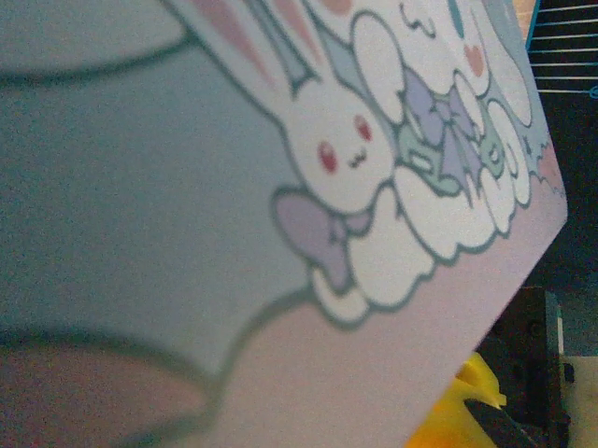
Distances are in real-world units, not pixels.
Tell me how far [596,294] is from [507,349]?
1.846 feet

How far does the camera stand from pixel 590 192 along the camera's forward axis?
0.54 meters

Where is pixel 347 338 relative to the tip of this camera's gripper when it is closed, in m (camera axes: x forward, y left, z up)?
(-0.040, -0.006, 0.017)

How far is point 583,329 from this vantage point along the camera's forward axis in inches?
22.48

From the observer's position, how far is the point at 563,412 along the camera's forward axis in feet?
0.44

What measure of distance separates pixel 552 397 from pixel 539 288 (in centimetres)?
3.9

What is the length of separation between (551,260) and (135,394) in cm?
69.5

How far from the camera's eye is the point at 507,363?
0.13m

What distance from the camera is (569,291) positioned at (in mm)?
574

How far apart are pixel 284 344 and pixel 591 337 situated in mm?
713

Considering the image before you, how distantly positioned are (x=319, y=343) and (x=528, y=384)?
12.5cm

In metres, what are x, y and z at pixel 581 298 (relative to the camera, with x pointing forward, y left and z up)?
(0.565, -0.444, -0.117)

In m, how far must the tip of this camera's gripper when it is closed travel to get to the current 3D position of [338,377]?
0.04

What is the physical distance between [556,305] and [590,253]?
528 millimetres

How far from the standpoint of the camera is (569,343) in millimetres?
586

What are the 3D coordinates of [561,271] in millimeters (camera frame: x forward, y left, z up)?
(577, -421, -76)

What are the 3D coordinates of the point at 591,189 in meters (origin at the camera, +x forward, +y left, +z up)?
(0.534, -0.435, 0.051)

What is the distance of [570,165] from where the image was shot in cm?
54.5

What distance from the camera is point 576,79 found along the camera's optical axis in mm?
523

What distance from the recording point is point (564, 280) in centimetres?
57.6
